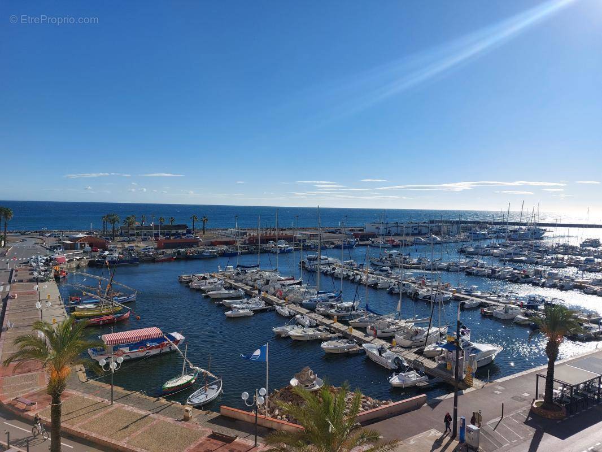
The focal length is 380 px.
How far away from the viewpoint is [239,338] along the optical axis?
1731 inches

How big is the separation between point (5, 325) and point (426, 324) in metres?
49.8

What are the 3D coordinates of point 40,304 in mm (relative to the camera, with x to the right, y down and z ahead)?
(-31013, 9307, 44781)

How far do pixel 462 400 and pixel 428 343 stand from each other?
1515 cm

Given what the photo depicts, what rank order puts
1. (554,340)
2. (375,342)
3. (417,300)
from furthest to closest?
(417,300) → (375,342) → (554,340)

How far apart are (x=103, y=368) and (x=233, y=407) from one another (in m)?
12.3

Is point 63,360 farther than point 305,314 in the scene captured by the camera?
No

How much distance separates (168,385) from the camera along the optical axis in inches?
1191

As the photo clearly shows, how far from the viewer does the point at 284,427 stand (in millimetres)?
21469

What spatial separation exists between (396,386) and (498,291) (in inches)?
1900

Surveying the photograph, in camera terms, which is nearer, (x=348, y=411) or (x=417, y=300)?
(x=348, y=411)

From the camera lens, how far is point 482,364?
121ft

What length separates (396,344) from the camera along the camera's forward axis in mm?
40594

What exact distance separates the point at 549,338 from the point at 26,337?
2953cm

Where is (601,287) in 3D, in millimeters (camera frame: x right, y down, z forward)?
(58472, 11937, 73312)

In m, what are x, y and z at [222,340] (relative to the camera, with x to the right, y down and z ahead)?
(-8.92, 13.11, 42.94)

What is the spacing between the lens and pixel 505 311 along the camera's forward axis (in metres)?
53.4

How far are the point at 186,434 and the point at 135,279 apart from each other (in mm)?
62042

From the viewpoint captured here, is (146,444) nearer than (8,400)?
Yes

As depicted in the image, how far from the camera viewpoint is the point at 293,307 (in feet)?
181

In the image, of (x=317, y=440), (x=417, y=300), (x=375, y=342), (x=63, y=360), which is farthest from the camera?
(x=417, y=300)

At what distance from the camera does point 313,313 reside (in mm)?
52625

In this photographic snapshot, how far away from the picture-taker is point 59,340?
56.8ft
